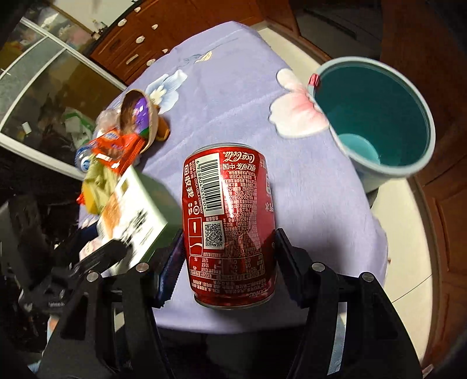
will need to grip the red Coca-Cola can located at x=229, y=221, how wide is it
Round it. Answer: The red Coca-Cola can located at x=229, y=221: about 5 cm.
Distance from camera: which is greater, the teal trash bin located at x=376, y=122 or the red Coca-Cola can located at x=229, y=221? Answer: It would be the teal trash bin.
